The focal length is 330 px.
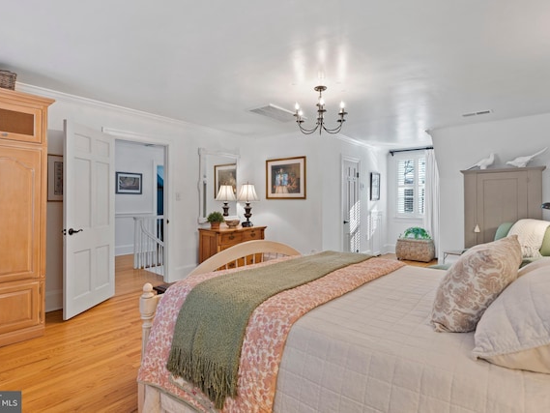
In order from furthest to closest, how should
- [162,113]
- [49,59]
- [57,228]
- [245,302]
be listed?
[162,113]
[57,228]
[49,59]
[245,302]

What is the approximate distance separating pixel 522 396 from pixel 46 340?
322cm

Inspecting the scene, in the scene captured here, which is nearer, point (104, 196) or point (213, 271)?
point (213, 271)

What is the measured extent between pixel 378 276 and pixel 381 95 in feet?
7.31

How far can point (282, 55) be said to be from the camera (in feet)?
8.50

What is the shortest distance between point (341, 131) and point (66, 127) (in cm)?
386

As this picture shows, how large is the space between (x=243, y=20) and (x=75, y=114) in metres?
2.54

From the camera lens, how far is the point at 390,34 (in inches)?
90.5

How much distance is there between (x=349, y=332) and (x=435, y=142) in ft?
15.7

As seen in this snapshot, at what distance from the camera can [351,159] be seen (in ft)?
20.3

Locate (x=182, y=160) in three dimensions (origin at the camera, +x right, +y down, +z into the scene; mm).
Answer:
(-1336, -666, 4766)

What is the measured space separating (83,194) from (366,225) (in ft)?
16.9

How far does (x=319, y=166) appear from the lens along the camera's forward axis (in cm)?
548

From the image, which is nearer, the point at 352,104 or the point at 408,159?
the point at 352,104

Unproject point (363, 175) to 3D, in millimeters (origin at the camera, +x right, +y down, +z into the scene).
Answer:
(1758, -613, 6700)

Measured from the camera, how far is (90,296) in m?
3.51

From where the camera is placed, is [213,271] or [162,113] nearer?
[213,271]

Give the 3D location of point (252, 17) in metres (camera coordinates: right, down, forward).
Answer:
(-0.14, -1.16, 2.06)

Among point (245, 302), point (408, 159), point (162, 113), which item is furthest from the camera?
point (408, 159)

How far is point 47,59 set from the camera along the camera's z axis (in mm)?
2623

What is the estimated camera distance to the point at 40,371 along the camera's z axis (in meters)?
2.26

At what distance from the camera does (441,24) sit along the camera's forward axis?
7.17ft

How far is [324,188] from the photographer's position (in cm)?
549
